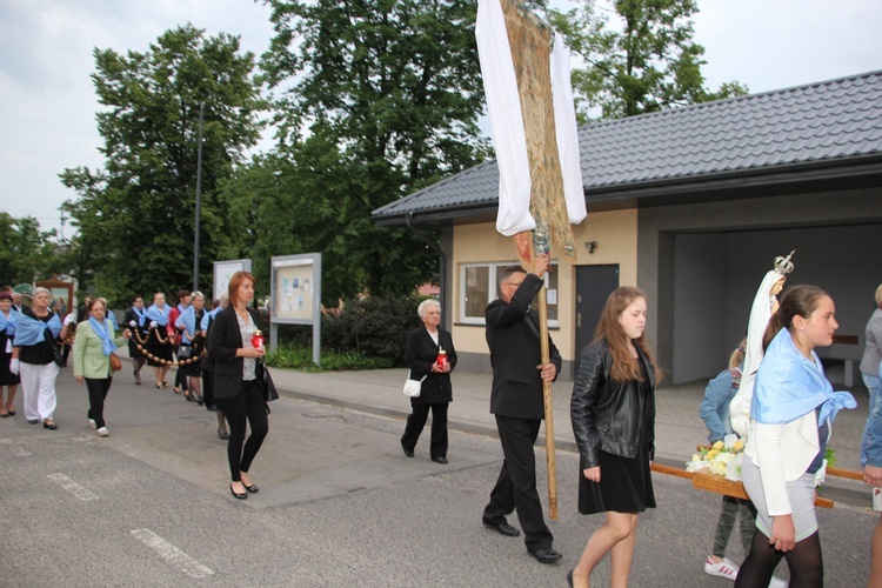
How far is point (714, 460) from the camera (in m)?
3.44
